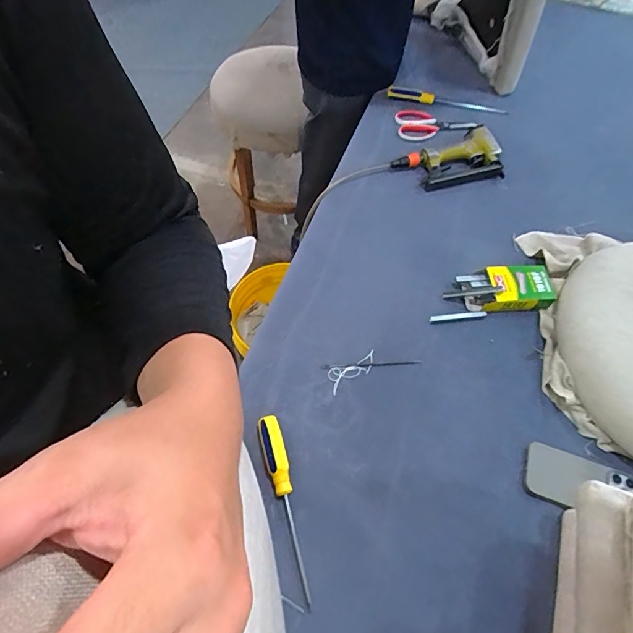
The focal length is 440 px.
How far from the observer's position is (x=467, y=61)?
121.4 centimetres

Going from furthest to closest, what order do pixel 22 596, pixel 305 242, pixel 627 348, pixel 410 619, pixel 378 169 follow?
pixel 378 169, pixel 305 242, pixel 627 348, pixel 410 619, pixel 22 596

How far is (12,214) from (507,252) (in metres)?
0.852

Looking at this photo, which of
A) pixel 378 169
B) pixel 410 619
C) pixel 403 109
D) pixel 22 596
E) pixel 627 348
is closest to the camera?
pixel 22 596

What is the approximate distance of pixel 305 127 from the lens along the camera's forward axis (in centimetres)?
132.6

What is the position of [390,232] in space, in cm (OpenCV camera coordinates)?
(15.5, -17.5, 90.6)

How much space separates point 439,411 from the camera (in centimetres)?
71.0

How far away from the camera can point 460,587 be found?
1.863 feet

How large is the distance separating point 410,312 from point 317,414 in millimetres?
252

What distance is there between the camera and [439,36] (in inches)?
49.60

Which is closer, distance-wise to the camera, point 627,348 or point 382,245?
point 627,348

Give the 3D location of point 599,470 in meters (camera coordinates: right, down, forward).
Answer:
(0.420, 0.229, 0.648)

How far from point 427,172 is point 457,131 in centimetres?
14.8

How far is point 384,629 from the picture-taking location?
553mm

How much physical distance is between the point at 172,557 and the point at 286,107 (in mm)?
1442

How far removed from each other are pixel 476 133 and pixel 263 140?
67.1cm

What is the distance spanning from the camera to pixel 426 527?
1.986ft

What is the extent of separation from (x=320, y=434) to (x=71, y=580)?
1.780ft

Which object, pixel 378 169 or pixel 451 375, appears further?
pixel 378 169

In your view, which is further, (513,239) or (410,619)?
(513,239)

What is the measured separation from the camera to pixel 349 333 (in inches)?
29.89

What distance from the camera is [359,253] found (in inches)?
33.13

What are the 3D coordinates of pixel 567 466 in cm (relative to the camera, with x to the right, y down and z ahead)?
(37.3, 22.2, 64.7)
